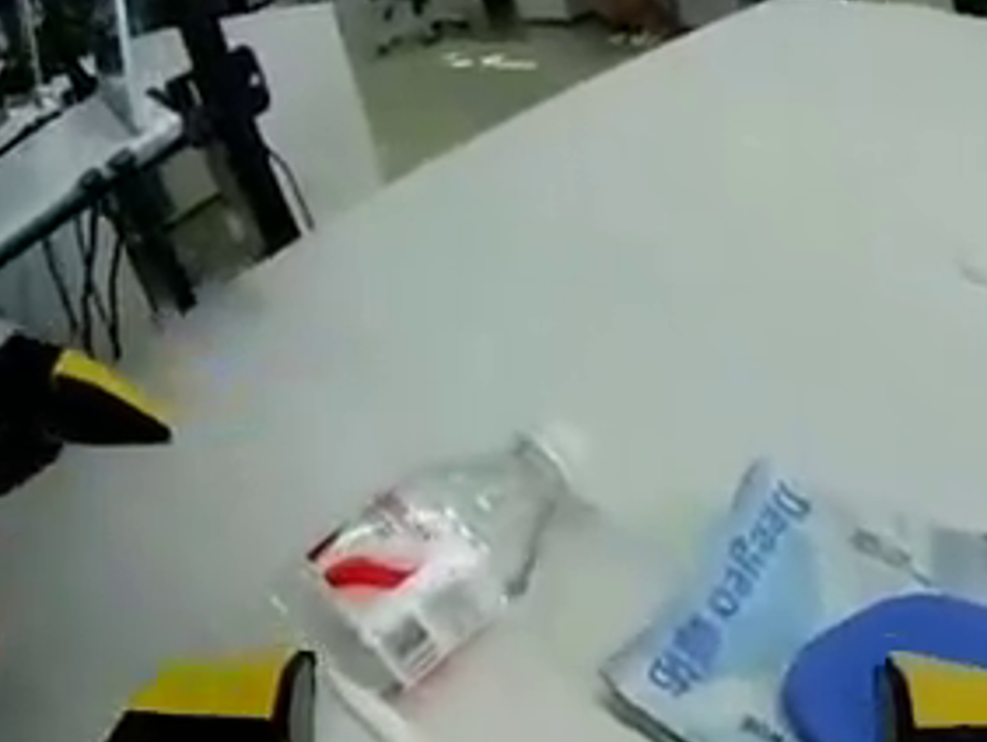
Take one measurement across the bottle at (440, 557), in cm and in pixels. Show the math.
Real size ≈ 5.9 cm
Endpoints: (387, 492), (491, 619)
Apparent size = √((491 − 387)² + (619 − 492)²) = 164 px
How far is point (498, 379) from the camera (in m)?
0.386
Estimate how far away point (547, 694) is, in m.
0.239
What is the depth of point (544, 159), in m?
0.605
